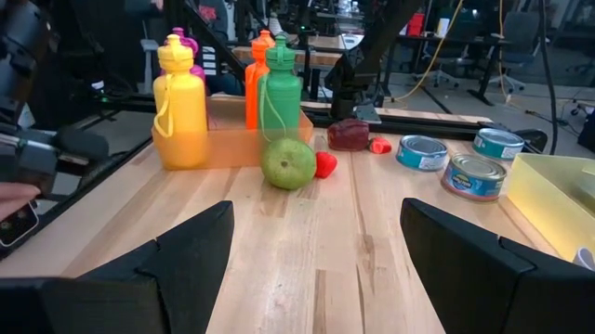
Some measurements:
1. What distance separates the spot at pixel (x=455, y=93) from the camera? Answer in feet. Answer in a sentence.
Along the camera's viewing axis, the spot at pixel (x=455, y=93) is 13.7 ft out.
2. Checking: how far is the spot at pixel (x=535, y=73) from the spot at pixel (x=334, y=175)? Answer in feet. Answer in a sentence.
The vector from the spot at pixel (x=535, y=73) to the spot at pixel (x=334, y=175) has a length of 17.2 ft.
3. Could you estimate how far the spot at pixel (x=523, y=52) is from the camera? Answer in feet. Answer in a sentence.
From the viewpoint of this photo, the spot at pixel (x=523, y=52) is 12.8 ft away.
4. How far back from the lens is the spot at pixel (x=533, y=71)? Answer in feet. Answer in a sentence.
In camera coordinates, the spot at pixel (x=533, y=71) has a depth of 14.0 ft.
